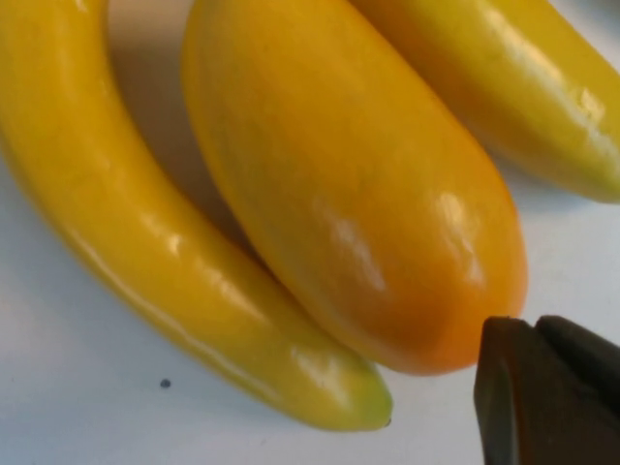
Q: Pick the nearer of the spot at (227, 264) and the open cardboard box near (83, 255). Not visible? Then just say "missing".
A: missing
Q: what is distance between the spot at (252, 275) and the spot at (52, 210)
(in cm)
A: 5.4 centimetres
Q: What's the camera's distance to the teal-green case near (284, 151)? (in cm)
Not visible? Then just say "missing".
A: missing
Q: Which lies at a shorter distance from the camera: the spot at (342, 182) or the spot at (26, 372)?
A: The spot at (342, 182)
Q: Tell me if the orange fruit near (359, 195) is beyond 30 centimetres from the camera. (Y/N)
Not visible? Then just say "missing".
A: N
